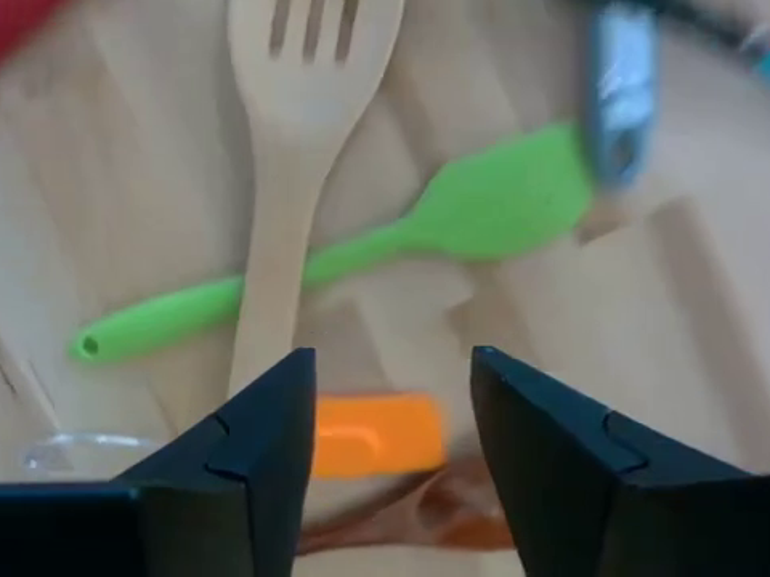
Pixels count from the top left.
gripper approach offset of the wooden slotted spatula at pixel (286,145): 3.9 inches.
left-right and up-down from the tool axis to the wooden slotted spatula at pixel (286,145): 1.4 inches to the left, 1.4 inches up.
end-effector offset to the green spatula at pixel (374,241): 0.1 inches to the left, 0.1 inches up, 3.5 inches forward.
